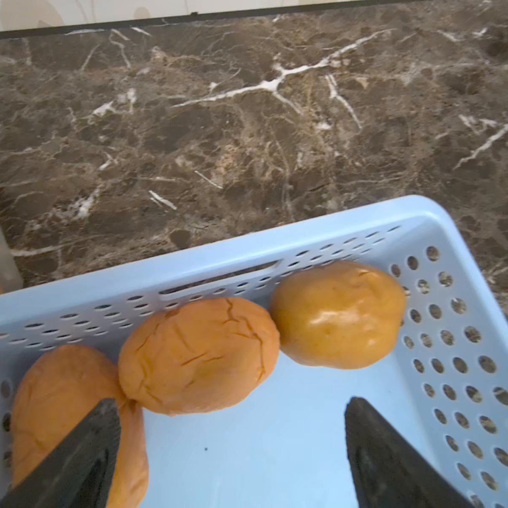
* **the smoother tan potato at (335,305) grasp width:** 7.5 centimeters
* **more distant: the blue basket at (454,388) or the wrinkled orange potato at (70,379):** The blue basket
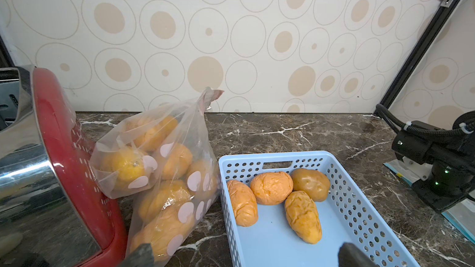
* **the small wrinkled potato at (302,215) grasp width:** 5.4 centimeters
